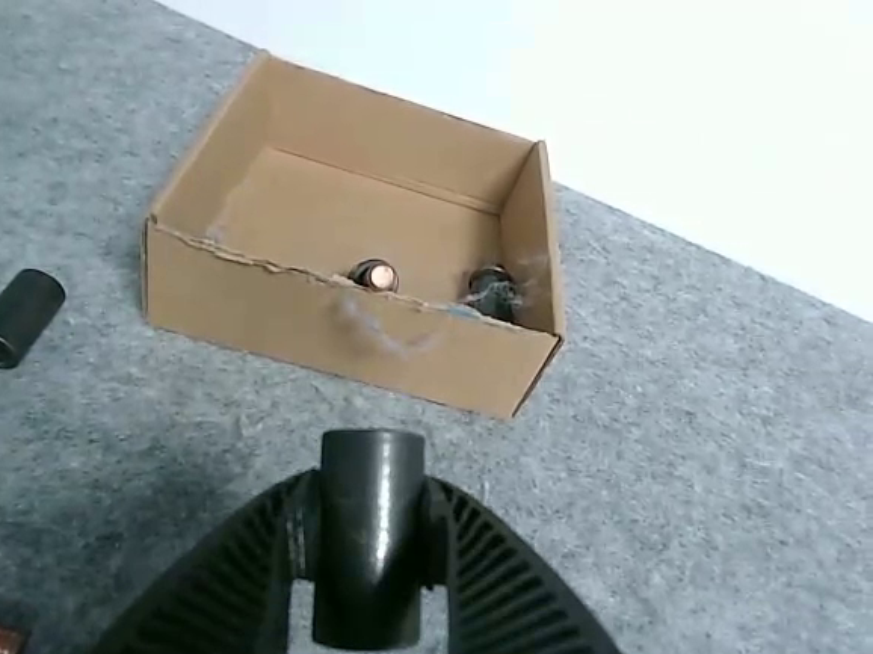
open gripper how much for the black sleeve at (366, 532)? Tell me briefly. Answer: About 0.022 metres, judging by the image.
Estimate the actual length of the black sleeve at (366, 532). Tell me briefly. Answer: Somewhere around 0.037 metres.
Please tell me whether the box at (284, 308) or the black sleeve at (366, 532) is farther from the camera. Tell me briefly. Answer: The box, by depth.
